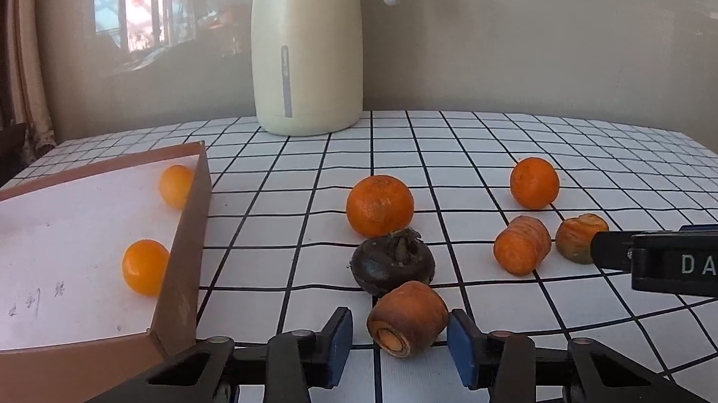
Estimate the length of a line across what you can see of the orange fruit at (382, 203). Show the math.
Actual size ≈ 4.2 cm
Edges: (346, 215), (411, 194)
Apparent size = √((411 - 346)² + (215 - 194)²) = 68 px
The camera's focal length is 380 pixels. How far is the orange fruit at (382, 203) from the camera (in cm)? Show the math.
Depth = focal length × actual size / apparent size = 380 × 4.2 / 68 = 23.5 cm
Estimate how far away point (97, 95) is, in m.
0.466
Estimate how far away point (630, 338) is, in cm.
16.4
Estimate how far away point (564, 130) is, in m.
0.466
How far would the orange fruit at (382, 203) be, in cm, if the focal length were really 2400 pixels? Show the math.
Depth = focal length × actual size / apparent size = 2400 × 4.2 / 68 = 148.2 cm
